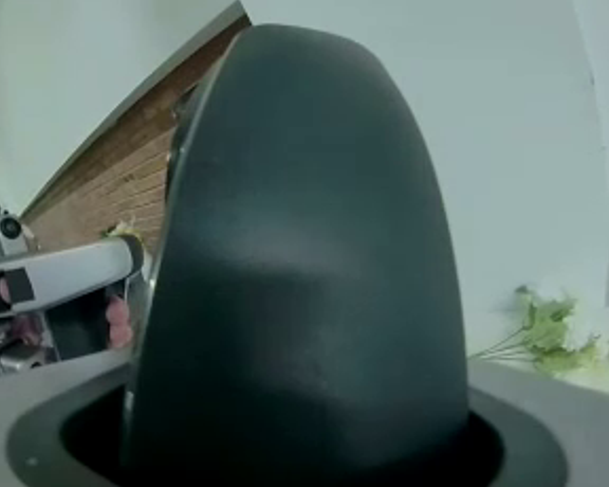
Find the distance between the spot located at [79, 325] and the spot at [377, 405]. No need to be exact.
21 cm
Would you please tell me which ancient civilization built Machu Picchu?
Machu Picchu was built by the Inca civilization.
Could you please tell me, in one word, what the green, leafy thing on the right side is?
Plant
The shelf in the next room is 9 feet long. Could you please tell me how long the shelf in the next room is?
The shelf in the next room is 9 feet long.
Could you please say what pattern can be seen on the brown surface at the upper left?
It has a brick-like pattern of rows.
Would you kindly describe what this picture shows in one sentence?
A large, smooth, dark rounded object fills the middle of the view, with a pale wall behind it, some greenery to the right, and a brown surface and a white piece of equipment to the left.
